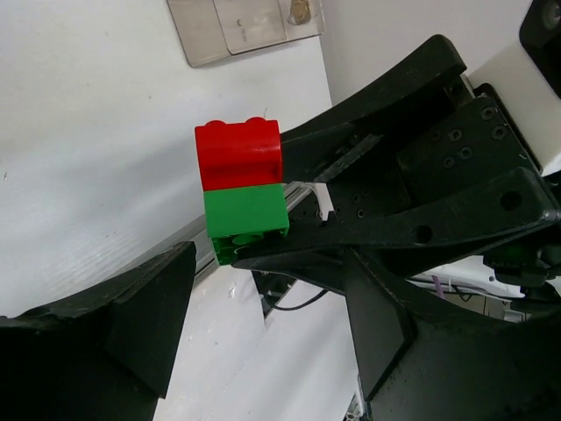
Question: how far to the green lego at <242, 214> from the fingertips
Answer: 2.4 cm

